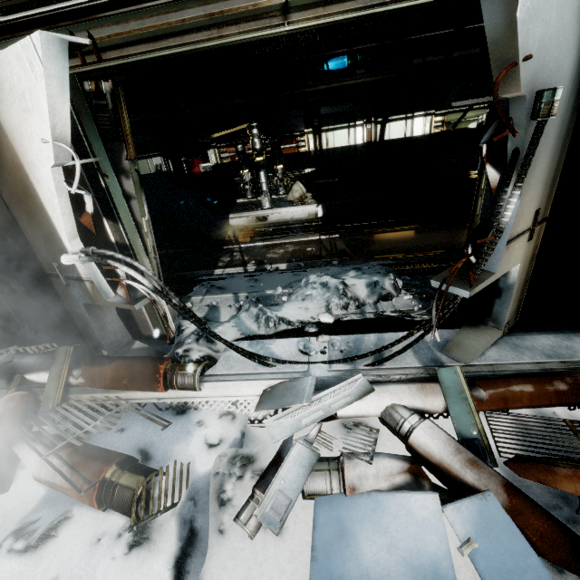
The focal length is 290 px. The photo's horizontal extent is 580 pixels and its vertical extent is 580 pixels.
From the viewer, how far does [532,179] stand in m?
2.04

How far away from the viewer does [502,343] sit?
2.79m

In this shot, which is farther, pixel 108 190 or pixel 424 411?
pixel 108 190

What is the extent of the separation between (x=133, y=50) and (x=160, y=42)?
24cm

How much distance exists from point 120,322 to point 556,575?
13.3ft

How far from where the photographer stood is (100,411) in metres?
2.98

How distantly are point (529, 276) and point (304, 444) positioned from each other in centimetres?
258

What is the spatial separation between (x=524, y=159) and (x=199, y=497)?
3.22m

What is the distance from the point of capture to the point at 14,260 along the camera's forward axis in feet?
11.1

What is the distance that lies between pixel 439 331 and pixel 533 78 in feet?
7.17

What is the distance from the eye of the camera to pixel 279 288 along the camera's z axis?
4305 millimetres

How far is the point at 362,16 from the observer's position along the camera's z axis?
83.4 inches

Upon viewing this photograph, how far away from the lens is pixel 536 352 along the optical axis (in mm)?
2641

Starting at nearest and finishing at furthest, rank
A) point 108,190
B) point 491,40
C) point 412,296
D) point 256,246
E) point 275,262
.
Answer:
point 491,40
point 108,190
point 412,296
point 275,262
point 256,246

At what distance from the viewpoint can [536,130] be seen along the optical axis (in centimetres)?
166

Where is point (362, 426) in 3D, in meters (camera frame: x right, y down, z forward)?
(0.61, 1.16, 2.47)

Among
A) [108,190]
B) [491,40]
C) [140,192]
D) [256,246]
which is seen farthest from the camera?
[256,246]

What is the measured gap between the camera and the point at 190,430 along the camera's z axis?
2637 millimetres

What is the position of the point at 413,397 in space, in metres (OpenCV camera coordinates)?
(1.02, 0.89, 2.39)

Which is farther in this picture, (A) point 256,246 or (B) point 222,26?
(A) point 256,246

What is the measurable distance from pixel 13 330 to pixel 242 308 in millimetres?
2825

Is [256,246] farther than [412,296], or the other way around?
[256,246]

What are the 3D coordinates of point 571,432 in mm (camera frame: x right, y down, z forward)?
(2170, 1101, 2236)
